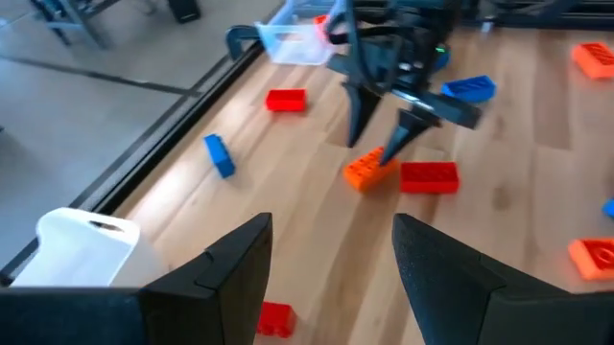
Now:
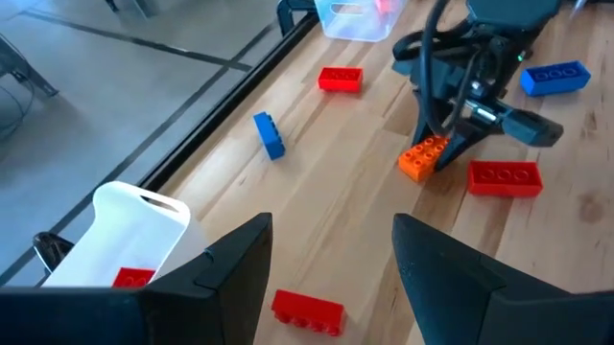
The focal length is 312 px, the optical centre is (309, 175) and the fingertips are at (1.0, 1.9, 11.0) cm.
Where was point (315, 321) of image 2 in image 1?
[264, 323]
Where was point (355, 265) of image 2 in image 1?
[303, 270]
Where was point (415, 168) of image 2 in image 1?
[357, 179]
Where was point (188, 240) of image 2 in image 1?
[138, 258]
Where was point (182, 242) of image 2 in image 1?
[131, 261]
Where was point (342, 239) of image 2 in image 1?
[290, 246]
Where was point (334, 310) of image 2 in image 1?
[281, 312]
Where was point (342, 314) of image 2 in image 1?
[290, 315]
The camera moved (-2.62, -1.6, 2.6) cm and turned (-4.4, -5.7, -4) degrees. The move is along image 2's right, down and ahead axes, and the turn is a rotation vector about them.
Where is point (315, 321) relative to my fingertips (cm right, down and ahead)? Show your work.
In image 1: (264, 323)
Lens distortion: small
Without the rotation = (264, 323) rotated by (4.4, 5.7, 4) degrees = (287, 291)
Disparity in y = 291 - 321 = -30 px
Pixels from centre = 291 - 175 = 116 px
Depth = (focal length × move down - pixels from centre × move ahead) / disparity = (312 × (-1.6) - 116 × 2.6) / (-30) = (-499.2 - 301.6) / (-30) = -800.8 / (-30) = 26.7 cm
Right of the camera = (x - centre x) × depth / focal length = (315 - 309) × 26.7 / 312 = 0.5 cm
Down from the camera = (y - centre y) × depth / focal length = (321 - 175) × 26.7 / 312 = 12.5 cm
Offset = (right, down, depth) - fingertips = (0.5, 12.5, 26.7) - (1.0, 1.9, 11.0) = (-0.5, 10.6, 15.7) cm
Between the fingers? no
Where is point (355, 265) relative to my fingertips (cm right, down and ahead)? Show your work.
In image 1: (303, 270)
Lens distortion: small
Without the rotation = (303, 270) rotated by (4.4, 5.7, 4) degrees = (328, 245)
Disparity in x = 328 - 355 = -27 px
Pixels from centre = 328 - 309 = 19 px
Depth = (focal length × move right - pixels from centre × move ahead) / disparity = (312 × (-2.62) - 19 × 2.6) / (-27) = (-817.44 - 49.4) / (-27) = -866.84 / (-27) = 32.1 cm
Right of the camera ≈ 4.8 cm
Down from the camera ≈ 9.4 cm
Offset = (right, down, depth) - fingertips = (4.8, 9.4, 32.1) - (1.0, 1.9, 11.0) = (3.8, 7.5, 21.1) cm
Between the fingers? no
